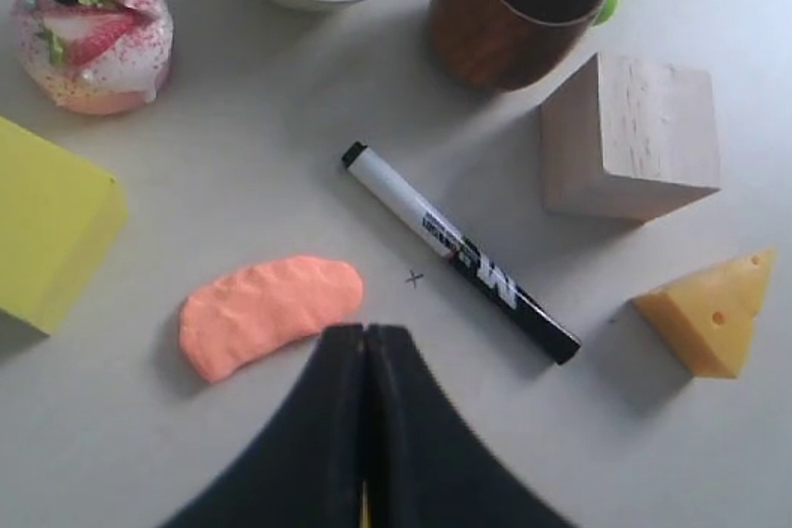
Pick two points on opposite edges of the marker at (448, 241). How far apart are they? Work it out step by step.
Real span ≈ 14.6 cm
Edge pixels: (348, 149), (572, 356)
Apparent span = √((572 − 348)² + (356 − 149)²) = 305 px
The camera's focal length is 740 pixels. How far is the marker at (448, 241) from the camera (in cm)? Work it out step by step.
Depth = focal length × real span / apparent span = 740 × 14.6 / 305 = 35.4 cm
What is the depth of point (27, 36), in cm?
31.2
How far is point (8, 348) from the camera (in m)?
0.311
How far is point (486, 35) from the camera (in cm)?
34.0
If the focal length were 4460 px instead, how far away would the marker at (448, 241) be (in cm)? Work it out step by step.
Depth = focal length × real span / apparent span = 4460 × 14.6 / 305 = 213.5 cm
